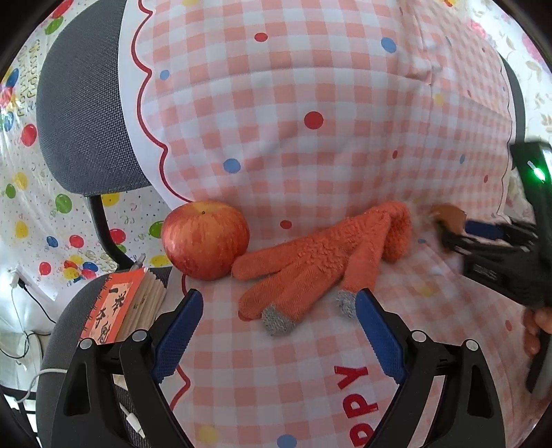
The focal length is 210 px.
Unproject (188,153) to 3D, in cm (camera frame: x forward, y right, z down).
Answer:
(15.9, -7.6, -6.9)

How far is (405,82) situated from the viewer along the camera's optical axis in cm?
12.5

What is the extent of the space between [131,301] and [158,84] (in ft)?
0.570

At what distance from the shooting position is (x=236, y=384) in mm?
118

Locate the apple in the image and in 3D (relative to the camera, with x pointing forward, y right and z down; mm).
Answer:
(205, 239), at (161, -58, 3)

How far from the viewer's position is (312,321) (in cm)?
15.1

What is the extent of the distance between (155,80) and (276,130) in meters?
0.110

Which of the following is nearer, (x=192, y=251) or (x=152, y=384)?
(x=152, y=384)

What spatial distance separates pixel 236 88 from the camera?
12.8cm

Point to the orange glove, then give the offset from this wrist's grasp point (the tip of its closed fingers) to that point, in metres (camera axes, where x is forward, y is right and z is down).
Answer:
[320, 261], offset (0.044, 0.036, -0.013)

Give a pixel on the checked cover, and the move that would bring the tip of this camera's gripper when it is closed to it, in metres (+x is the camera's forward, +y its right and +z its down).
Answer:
[293,137], offset (0.026, 0.013, -0.112)

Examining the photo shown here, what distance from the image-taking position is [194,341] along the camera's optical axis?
0.143 m

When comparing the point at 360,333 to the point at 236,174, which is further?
the point at 236,174

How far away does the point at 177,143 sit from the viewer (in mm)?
151

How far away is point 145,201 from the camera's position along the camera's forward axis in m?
0.325

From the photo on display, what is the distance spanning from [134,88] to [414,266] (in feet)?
1.026

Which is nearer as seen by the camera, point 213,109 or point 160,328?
point 160,328

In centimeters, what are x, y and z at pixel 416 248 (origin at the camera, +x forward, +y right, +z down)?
(20.9, 16.0, 1.6)

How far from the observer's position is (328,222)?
0.716 ft

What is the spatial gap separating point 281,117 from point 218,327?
170mm

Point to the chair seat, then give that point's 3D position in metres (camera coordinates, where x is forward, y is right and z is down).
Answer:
(310, 361), at (0.127, 0.022, 0.087)
